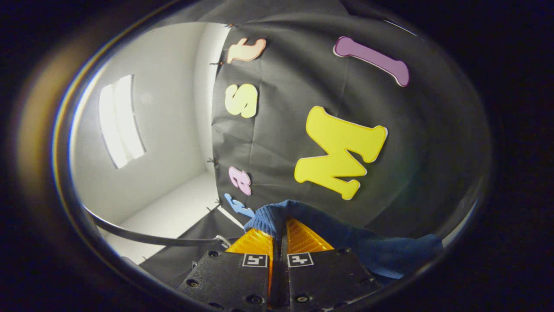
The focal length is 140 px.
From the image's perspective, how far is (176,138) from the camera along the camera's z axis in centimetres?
161.8

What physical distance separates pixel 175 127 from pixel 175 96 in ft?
1.66

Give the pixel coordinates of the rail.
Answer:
(150,238)

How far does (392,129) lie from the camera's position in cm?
32.5

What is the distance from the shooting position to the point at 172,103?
1.32m

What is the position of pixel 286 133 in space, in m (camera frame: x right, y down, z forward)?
(0.034, -0.125, 0.580)

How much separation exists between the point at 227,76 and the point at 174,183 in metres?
2.09

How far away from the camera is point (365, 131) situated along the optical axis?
382mm

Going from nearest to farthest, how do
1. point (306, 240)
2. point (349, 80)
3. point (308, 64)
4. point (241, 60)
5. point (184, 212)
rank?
point (306, 240)
point (349, 80)
point (308, 64)
point (241, 60)
point (184, 212)

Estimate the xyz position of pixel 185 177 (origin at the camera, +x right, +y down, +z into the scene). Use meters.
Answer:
(-1.594, 0.359, 1.976)

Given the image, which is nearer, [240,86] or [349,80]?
[349,80]

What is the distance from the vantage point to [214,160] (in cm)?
105.9

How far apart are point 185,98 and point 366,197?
224.5 cm

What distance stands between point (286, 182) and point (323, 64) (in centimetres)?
59.8

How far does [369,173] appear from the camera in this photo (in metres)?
0.41

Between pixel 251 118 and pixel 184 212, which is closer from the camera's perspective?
pixel 251 118

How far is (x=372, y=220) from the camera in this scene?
1.451ft

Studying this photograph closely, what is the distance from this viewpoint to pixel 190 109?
1618 millimetres
